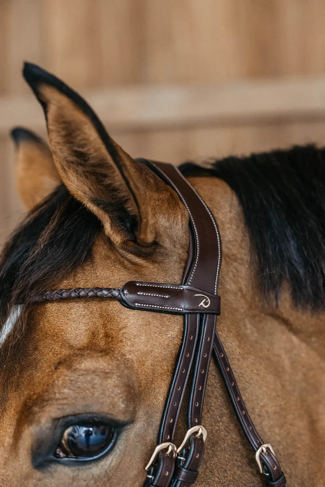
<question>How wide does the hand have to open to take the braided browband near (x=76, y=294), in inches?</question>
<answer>0.3 in</answer>
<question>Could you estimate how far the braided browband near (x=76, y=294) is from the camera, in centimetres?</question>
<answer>48.2 cm</answer>
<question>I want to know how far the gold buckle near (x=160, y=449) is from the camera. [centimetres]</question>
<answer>46.7 cm</answer>
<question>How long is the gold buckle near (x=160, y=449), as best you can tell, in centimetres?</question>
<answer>2.7 cm</answer>
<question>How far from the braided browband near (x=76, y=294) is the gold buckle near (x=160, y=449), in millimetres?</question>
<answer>128 mm</answer>
